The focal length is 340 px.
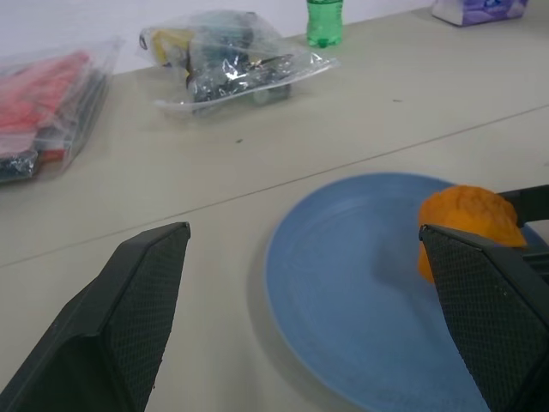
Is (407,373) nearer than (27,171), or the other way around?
(407,373)

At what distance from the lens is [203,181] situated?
1.130 feet

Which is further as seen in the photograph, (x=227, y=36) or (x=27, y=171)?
(x=227, y=36)

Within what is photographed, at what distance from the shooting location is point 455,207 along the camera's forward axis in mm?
219

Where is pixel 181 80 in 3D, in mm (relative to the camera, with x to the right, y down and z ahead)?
(-116, -154, 409)

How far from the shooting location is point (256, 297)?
0.236 metres

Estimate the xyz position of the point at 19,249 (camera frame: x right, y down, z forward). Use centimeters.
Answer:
(-22.9, 3.8, 29.6)

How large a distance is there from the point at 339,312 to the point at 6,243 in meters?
0.302

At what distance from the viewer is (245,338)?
0.214 metres

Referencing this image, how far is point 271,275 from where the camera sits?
23.4 centimetres

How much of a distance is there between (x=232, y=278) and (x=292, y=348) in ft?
0.249

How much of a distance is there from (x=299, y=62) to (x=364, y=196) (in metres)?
0.220

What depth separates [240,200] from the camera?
1.036ft

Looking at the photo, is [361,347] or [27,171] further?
[27,171]

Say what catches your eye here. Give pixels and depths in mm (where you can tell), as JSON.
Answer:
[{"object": "fruit", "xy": [467, 225]}, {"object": "plate", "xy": [360, 292], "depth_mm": 228}]

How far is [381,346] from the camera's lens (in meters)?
0.199

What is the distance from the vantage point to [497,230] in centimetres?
20.4

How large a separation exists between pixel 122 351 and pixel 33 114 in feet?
1.433
